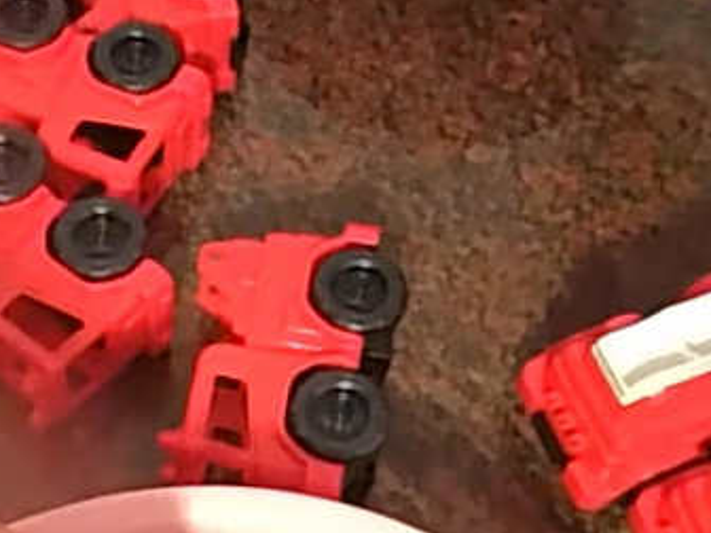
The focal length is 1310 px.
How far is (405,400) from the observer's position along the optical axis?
728 millimetres

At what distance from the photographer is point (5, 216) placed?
65.2cm

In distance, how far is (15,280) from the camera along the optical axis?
0.642m

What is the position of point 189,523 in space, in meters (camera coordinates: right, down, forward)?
(-0.067, 0.104, 0.530)

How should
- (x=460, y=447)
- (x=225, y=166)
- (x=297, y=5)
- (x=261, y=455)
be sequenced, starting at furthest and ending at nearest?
(x=297, y=5), (x=225, y=166), (x=460, y=447), (x=261, y=455)

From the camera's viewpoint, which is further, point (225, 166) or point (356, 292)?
point (225, 166)

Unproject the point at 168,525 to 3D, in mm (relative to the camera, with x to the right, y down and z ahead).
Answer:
(-76, 105, 528)

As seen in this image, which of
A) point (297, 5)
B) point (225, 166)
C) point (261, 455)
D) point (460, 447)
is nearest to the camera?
point (261, 455)

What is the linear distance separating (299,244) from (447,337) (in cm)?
11.5

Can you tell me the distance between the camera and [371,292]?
66.0 cm

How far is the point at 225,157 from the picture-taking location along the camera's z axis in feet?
2.592

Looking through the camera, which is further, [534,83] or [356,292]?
[534,83]

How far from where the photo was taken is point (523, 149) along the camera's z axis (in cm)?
83.1

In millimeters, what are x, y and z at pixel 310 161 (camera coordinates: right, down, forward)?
(-28, -64, 798)

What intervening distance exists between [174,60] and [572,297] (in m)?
0.265

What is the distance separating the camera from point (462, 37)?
2.851 ft

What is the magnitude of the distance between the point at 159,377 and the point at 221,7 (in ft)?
0.709

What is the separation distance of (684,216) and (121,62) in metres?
0.351

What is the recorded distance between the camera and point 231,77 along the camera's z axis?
0.803m

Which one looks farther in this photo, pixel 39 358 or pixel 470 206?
pixel 470 206

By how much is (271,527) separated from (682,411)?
8.92 inches

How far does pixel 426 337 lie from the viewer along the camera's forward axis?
0.742m

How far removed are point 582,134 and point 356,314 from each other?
261 millimetres
